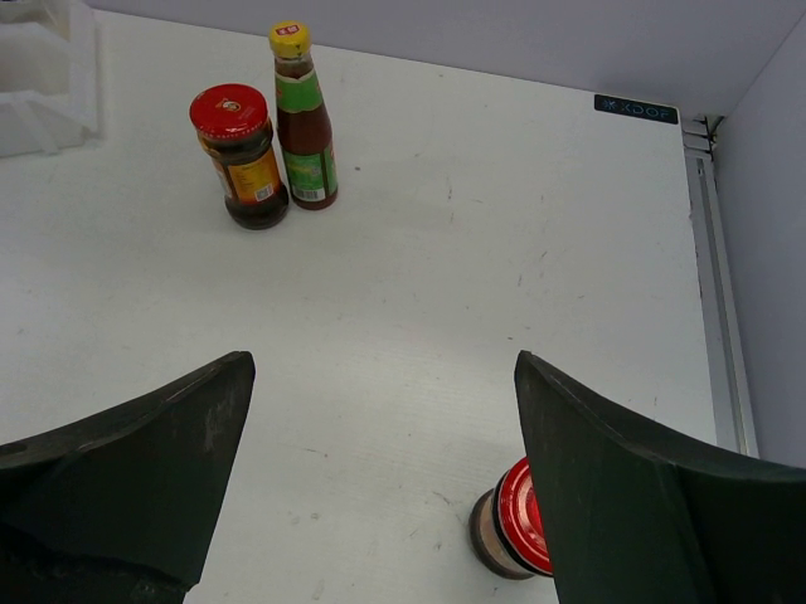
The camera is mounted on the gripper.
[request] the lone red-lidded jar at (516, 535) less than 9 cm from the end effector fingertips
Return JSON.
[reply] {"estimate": false}
